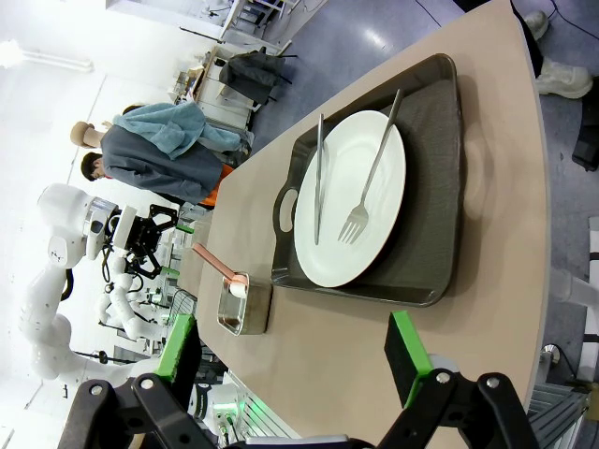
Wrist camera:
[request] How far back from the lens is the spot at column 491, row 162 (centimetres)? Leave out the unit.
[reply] 29.4
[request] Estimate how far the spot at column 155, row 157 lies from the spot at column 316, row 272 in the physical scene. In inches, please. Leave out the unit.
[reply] 68.4
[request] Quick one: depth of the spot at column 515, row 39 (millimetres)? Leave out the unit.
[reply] 275
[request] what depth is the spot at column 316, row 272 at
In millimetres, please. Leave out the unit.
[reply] 490
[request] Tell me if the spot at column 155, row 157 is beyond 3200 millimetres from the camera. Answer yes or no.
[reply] No
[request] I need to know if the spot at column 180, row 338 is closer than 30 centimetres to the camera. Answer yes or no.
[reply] Yes
